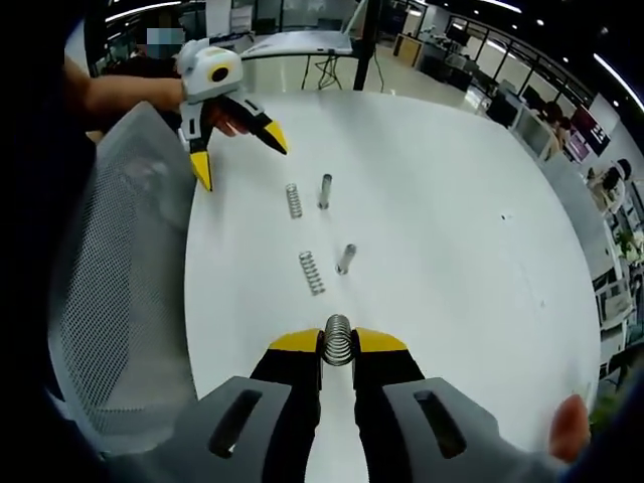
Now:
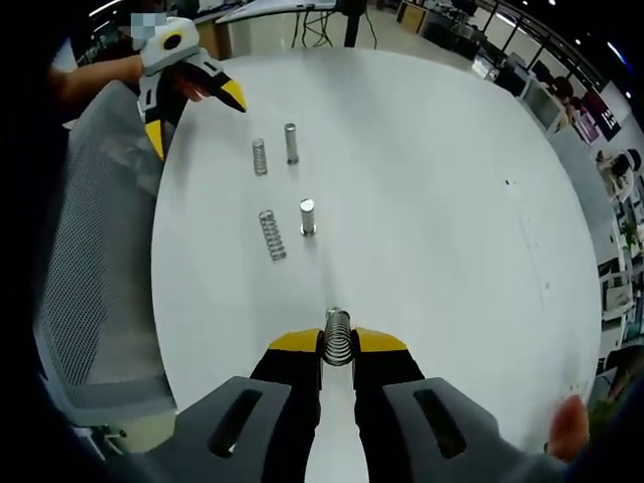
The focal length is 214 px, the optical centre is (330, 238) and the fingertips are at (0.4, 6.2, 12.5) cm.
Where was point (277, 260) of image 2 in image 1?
[317, 295]
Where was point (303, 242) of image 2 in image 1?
[339, 279]
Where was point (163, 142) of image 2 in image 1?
[209, 174]
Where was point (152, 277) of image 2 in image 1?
[185, 305]
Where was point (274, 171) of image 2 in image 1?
[307, 215]
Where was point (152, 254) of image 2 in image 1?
[186, 284]
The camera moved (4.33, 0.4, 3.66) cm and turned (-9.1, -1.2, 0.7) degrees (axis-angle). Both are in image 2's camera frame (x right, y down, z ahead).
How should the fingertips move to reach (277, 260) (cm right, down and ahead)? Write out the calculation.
Same point in image 1: (317, 295)
Lens distortion: small
Without the rotation = (317, 295) rotated by (9.1, 1.2, -0.7) degrees = (322, 260)
Disparity in x = 322 - 277 = 45 px
Pixels from centre = 322 - 330 = -8 px
Depth = (focal length · move right - pixels from centre · move ahead) / disparity = (214 · 4.33 - (-8) · 3.66) / 45 = (926.62 - (-29.28)) / 45 = 955.9 / 45 = 21.2 cm
Right of the camera ≈ -5.4 cm
Down from the camera ≈ 2.3 cm
Offset = (right, down, depth) - fingertips = (-5.4, 2.3, 21.2) - (0.4, 6.2, 12.5) = (-5.8, -3.9, 8.7) cm
Would closing now pinch that exact spot? no
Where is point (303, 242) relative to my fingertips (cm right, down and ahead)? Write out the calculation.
Same point in image 1: (339, 279)
Lens distortion: small
Without the rotation = (339, 279) rotated by (9.1, 1.2, -0.7) degrees = (344, 244)
Disparity in x = 344 - 303 = 41 px
Pixels from centre = 344 - 330 = 14 px
Depth = (focal length · move right - pixels from centre · move ahead) / disparity = (214 · 4.33 - 14 · 3.66) / 41 = (926.62 - 51.24) / 41 = 875.38 / 41 = 21.4 cm
Right of the camera = (x - centre x) · depth / focal length = (303 - 330) · 21.4 / 214 = -2.7 cm
Down from the camera = (y - centre y) · depth / focal length = (242 - 238) · 21.4 / 214 = 0.4 cm
Offset = (right, down, depth) - fingertips = (-2.7, 0.4, 21.4) - (0.4, 6.2, 12.5) = (-3.1, -5.8, 8.9) cm
Would closing now pinch that exact spot? no
